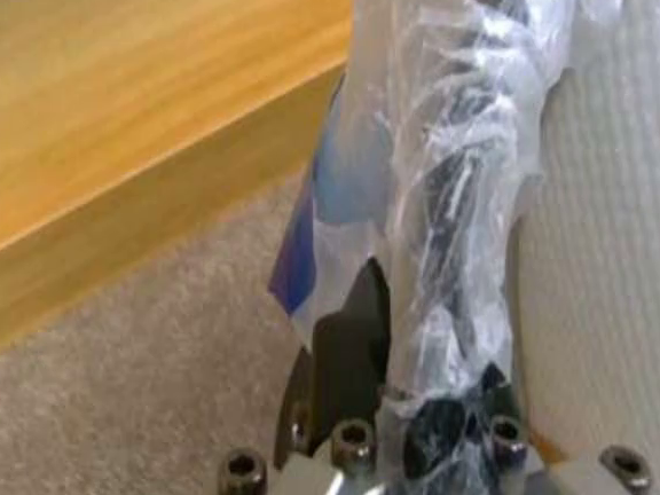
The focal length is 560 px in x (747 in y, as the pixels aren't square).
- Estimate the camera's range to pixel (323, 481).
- Looks like 0.087 m.
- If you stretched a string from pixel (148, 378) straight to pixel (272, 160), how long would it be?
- It's about 0.144 m.
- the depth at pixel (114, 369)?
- Somewhere near 0.379 m.
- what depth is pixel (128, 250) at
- Estimated at 0.380 m.
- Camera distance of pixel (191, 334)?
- 0.394 m.
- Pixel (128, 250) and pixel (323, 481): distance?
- I get 0.324 m.
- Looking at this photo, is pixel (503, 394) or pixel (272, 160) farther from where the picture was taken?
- Pixel (272, 160) sits farther back.
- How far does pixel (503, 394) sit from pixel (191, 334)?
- approx 0.315 m
